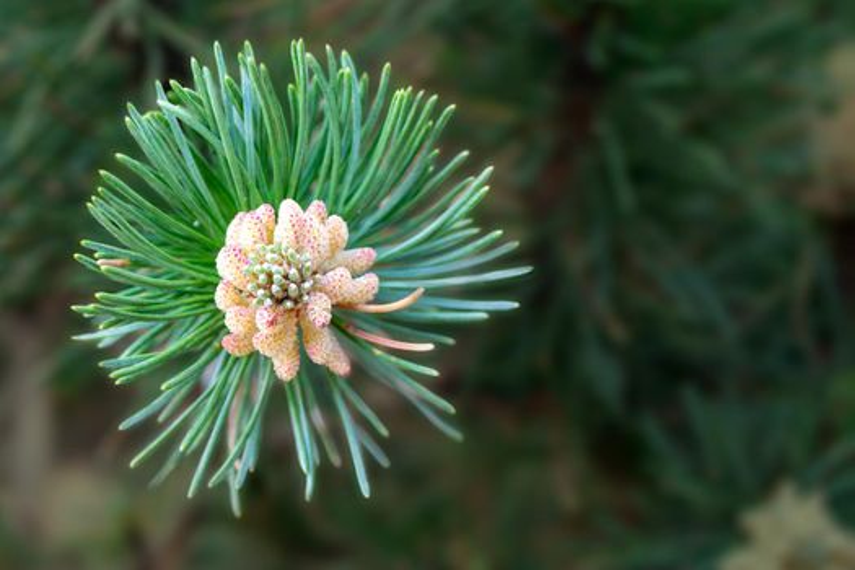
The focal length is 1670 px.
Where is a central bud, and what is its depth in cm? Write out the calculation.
Pixel: (279, 276)
Edge pixels: (248, 264), (310, 289)
Size in the image = √((310 − 248)² + (289 − 264)²) = 67 px
Physical size ≈ 1.3 cm
Distance = focal length × physical size / size in the image = 1670 × 1.3 / 67 = 32.4 cm
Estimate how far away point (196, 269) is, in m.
0.34
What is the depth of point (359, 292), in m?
0.33
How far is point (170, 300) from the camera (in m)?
0.34
